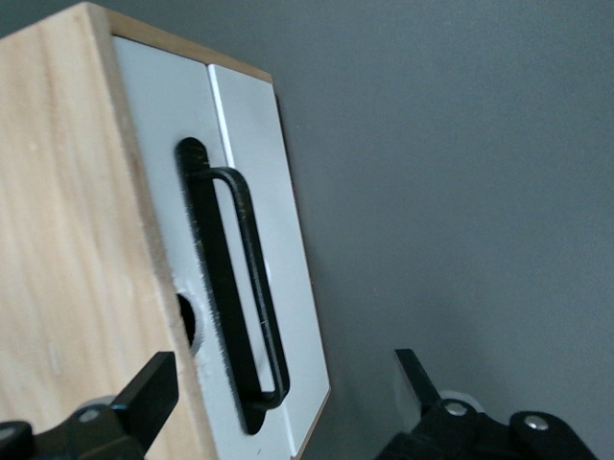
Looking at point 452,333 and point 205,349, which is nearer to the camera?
point 205,349

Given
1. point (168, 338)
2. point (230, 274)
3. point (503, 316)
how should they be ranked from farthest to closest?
point (503, 316) → point (230, 274) → point (168, 338)

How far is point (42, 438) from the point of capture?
0.10 metres

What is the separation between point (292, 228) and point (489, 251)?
0.601ft

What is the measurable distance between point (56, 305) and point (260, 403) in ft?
0.48

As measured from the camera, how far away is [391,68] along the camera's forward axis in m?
0.33

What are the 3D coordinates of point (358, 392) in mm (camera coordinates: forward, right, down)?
(411, 54, 176)

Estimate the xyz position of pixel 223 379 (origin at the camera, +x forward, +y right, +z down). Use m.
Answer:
(0.240, -0.056, 0.094)

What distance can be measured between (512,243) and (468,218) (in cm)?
4.4

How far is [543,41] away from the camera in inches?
11.35

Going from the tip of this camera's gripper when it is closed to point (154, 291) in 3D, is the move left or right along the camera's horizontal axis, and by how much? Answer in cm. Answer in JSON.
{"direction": "left", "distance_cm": 7.2}

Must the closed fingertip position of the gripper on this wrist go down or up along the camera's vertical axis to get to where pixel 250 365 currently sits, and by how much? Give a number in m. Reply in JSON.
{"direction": "down", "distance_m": 0.030}

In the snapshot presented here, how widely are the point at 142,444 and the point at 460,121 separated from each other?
0.32 metres

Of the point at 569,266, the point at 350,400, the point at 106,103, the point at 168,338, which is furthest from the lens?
the point at 350,400

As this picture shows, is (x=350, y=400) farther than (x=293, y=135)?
Yes

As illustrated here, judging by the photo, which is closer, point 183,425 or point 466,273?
point 183,425

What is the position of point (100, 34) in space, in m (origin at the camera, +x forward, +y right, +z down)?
(0.177, -0.100, -0.096)

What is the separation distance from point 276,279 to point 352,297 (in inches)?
4.17

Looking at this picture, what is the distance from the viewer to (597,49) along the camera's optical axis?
27.9 centimetres

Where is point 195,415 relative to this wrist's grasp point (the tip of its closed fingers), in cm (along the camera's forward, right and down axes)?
(4.7, -5.5, 4.2)

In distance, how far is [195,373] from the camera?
0.704 ft

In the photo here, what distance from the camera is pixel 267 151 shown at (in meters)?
0.32

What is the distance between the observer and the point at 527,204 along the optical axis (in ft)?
1.04

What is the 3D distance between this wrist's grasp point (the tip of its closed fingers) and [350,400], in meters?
0.29

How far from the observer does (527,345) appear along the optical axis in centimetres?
34.2

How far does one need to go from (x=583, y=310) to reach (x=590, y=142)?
14.3 cm

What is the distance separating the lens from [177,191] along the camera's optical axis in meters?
0.22
